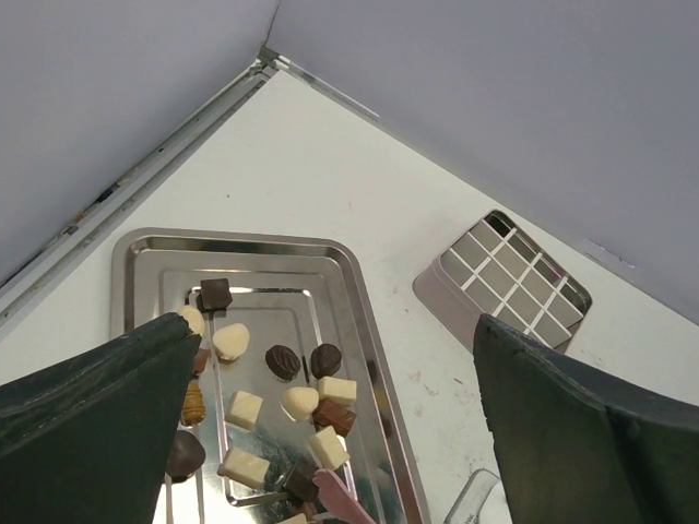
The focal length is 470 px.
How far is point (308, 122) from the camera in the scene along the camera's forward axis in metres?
0.684

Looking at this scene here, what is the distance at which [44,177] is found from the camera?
0.405m

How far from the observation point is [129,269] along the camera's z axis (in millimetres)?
443

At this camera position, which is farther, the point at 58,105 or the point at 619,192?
the point at 619,192

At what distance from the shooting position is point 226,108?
2.111 ft

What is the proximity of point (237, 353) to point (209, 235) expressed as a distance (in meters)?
0.137

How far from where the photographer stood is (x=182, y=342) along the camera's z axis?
0.455 feet

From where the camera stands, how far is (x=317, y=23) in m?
0.712

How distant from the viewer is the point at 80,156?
0.441m

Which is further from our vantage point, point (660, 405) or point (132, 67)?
point (132, 67)

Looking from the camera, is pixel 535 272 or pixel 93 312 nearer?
pixel 93 312

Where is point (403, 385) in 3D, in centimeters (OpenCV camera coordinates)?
(5.7, 13.0, 49.3)

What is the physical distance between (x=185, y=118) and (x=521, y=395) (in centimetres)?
61.6

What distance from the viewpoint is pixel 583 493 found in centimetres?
7.8

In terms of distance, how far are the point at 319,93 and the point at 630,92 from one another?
43.8cm

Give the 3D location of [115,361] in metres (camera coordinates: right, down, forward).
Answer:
(-0.051, 0.022, 0.101)

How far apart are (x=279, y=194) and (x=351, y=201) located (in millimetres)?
99

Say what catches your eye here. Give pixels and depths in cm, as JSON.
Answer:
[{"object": "tray", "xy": [244, 237], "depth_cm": 50.7}]
